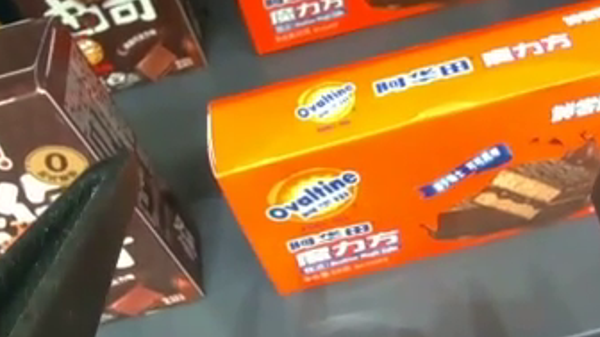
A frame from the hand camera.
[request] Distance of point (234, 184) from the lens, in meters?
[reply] 0.22 meters
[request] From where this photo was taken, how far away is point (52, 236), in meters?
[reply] 0.10 meters
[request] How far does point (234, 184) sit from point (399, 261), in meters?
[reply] 0.11 meters
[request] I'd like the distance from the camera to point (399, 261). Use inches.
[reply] 11 inches
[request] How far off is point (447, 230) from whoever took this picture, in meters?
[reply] 0.27 meters
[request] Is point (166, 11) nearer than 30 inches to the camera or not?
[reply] yep
